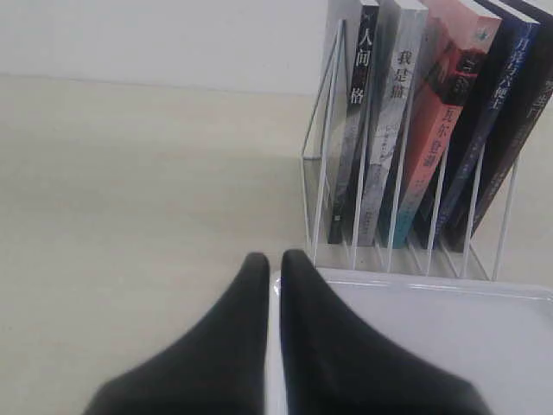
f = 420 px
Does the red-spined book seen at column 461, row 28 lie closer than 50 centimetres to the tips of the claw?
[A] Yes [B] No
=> A
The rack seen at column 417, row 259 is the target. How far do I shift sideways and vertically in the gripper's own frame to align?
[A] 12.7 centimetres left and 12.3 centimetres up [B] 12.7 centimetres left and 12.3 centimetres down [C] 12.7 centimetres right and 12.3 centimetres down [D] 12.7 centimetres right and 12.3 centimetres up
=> C
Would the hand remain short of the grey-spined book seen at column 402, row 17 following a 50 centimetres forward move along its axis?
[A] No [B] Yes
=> A
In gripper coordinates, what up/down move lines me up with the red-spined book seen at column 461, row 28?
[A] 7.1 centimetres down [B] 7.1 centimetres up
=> B
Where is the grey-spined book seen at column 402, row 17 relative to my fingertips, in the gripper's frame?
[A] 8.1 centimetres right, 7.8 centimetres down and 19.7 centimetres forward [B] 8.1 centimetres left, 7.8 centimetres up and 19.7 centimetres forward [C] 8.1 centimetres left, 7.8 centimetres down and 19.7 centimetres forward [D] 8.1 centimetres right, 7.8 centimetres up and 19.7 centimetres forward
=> D
